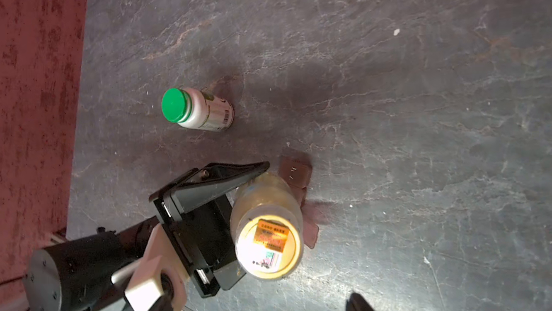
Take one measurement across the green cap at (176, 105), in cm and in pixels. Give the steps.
Physical span ~ 4.1 cm
Opposite edges: (173, 88), (179, 122)
Span in pixels = sqrt((179 - 173)**2 + (122 - 88)**2) = 35 px
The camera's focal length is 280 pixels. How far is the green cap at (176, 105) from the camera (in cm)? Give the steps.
Distance from the camera = focal length * physical span / span in pixels = 280 * 4.1 / 35 = 32.8 cm
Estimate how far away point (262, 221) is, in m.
0.158
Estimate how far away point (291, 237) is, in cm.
15.9
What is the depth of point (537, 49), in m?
0.270
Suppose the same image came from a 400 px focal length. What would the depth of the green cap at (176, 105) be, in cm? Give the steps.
Distance from the camera = focal length * physical span / span in pixels = 400 * 4.1 / 35 = 46.9 cm
